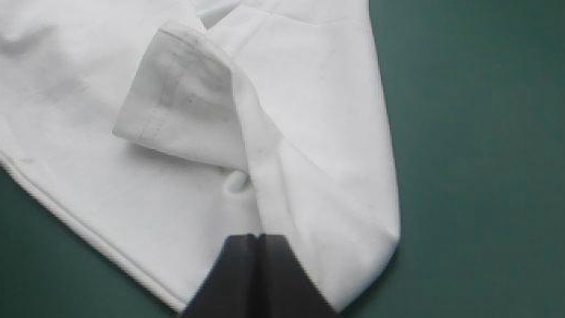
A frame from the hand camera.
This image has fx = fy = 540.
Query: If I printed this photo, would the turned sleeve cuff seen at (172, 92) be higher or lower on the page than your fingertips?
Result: Higher
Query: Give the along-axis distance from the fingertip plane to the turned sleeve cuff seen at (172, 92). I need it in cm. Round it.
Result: 14 centimeters
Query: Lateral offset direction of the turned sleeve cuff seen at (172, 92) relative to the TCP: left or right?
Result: Left
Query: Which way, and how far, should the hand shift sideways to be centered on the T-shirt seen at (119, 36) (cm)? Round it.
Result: Left by 7 centimeters
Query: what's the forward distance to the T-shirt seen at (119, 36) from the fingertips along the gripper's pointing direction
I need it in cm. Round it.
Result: 20 centimeters
